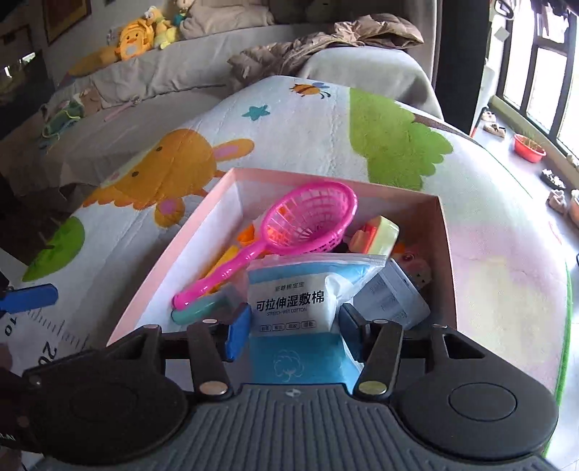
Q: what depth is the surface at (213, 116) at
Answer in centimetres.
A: Estimated at 43.0 cm.
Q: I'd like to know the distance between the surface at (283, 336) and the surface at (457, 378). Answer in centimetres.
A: Looks like 8.7 cm.
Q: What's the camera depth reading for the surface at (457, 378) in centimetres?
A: It's about 5.3 cm away.
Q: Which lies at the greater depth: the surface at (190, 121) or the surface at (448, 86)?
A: The surface at (448, 86) is the more distant one.
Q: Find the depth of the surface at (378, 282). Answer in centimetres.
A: It's about 17.5 cm away.
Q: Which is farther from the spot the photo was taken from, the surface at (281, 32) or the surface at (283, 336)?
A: The surface at (281, 32).
